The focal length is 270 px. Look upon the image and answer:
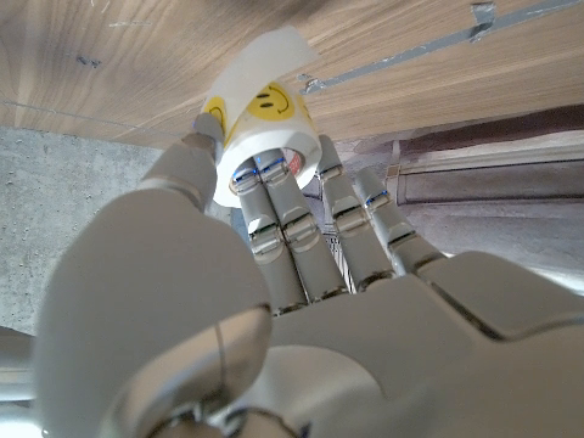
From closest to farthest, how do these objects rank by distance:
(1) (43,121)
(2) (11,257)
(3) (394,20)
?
(3) (394,20)
(1) (43,121)
(2) (11,257)

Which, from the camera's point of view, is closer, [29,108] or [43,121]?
[29,108]

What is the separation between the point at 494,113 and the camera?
410 mm

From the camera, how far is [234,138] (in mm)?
134

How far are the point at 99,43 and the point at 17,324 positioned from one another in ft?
2.210

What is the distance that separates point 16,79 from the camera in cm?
33.5

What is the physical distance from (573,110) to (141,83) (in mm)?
560

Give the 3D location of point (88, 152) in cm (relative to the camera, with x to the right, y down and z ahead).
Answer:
(-52.1, -15.5, 68.1)

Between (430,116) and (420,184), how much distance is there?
11.0 cm

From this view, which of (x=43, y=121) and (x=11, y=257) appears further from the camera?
(x=11, y=257)

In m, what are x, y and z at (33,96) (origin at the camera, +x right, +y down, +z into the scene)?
(-0.379, -0.164, 0.390)

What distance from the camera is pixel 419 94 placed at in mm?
351

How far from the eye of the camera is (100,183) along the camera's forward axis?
69.9 centimetres

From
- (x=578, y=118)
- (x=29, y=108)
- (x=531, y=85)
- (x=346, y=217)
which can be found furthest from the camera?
(x=29, y=108)

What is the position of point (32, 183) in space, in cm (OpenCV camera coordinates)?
(-59.7, -7.5, 60.6)

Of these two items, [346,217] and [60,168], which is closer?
[346,217]

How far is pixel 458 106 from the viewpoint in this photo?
390 mm

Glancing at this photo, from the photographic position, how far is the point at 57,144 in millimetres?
637

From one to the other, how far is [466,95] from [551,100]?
11.1 cm

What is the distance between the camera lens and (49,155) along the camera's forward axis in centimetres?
62.7

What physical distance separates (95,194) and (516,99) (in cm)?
86.9

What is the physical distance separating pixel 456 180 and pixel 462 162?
28 millimetres

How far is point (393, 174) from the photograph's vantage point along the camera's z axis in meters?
0.537
